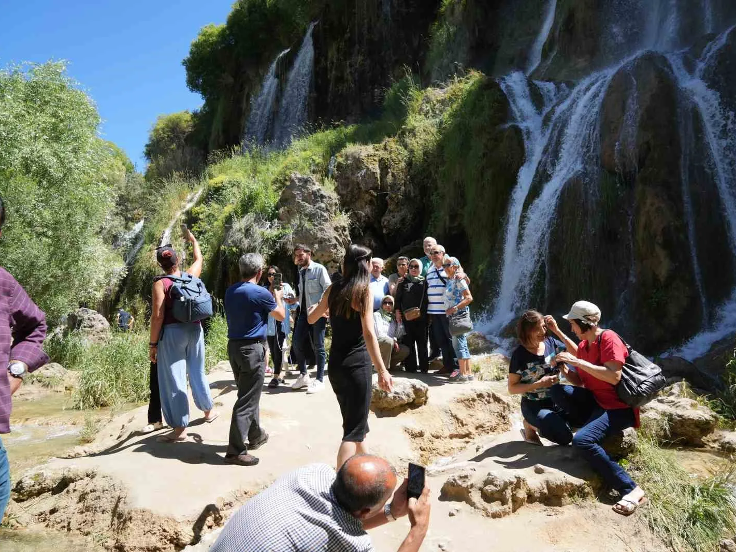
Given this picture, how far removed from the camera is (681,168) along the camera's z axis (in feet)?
32.2

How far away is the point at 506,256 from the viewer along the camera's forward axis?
1180 centimetres

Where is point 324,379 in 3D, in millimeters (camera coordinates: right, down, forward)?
(-560, 1336, 7427)

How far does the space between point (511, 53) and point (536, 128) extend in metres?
5.97

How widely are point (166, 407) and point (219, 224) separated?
12567mm

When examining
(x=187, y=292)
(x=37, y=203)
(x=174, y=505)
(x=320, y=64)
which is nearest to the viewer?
(x=174, y=505)

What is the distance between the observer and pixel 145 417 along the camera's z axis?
647 centimetres

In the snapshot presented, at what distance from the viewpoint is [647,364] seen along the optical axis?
4.36 metres

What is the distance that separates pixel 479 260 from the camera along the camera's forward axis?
1257 cm

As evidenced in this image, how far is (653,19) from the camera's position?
45.0ft

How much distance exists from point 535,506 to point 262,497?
2.57 metres

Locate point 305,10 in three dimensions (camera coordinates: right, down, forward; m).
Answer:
(-2.71, -11.53, 24.94)

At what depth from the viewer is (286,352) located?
819 centimetres

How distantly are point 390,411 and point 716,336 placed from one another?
578cm

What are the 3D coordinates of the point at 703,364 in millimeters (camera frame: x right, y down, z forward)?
(4697, 1236, 7904)

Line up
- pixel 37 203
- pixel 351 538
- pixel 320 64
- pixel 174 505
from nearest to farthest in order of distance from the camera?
1. pixel 351 538
2. pixel 174 505
3. pixel 37 203
4. pixel 320 64

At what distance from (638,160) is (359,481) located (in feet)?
32.0

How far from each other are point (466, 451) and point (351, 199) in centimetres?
1036

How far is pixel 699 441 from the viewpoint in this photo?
5.76 m

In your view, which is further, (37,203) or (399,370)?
(37,203)

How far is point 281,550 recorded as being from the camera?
204 cm

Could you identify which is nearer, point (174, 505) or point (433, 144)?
point (174, 505)

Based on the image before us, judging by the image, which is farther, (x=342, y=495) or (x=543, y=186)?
(x=543, y=186)
